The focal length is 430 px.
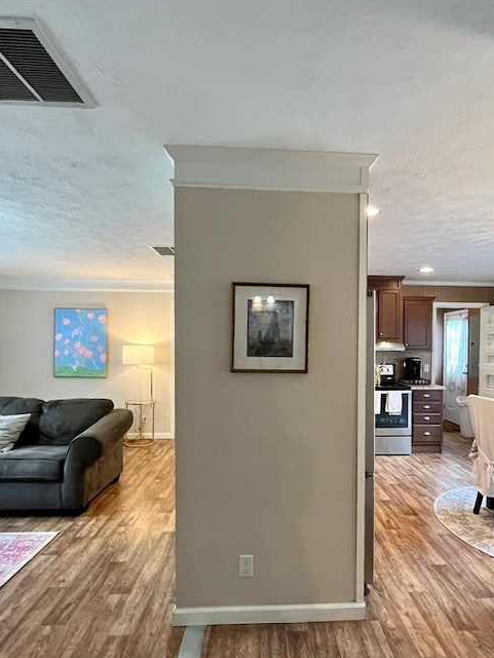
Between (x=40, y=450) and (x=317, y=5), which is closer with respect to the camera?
(x=317, y=5)

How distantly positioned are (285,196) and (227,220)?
0.34 m

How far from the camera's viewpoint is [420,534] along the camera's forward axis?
3356 mm

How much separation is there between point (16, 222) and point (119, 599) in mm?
3058

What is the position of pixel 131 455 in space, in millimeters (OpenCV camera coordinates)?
(-1591, 1778, 6081)

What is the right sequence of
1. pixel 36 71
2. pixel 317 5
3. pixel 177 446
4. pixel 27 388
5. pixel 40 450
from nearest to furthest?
pixel 317 5, pixel 36 71, pixel 177 446, pixel 40 450, pixel 27 388

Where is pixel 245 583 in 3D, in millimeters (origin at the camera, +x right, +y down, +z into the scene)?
(-3, 1381, 2284)

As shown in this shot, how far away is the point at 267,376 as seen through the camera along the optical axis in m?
2.33

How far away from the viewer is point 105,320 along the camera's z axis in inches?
275

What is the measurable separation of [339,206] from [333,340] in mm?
734

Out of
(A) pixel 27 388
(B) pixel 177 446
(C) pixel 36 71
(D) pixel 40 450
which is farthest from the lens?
(A) pixel 27 388

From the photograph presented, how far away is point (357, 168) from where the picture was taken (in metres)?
2.34

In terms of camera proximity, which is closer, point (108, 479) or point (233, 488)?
point (233, 488)

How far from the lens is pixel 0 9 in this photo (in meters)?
1.44

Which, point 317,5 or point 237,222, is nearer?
point 317,5

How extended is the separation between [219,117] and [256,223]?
55cm

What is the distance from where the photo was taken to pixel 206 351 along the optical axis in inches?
92.1

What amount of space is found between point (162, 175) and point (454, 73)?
65.6 inches

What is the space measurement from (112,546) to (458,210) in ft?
12.0

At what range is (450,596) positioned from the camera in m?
2.48

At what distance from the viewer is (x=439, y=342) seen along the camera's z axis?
836 centimetres

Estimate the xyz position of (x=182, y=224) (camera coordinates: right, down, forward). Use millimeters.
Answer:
(-335, -547, 2355)

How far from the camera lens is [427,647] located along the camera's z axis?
205cm
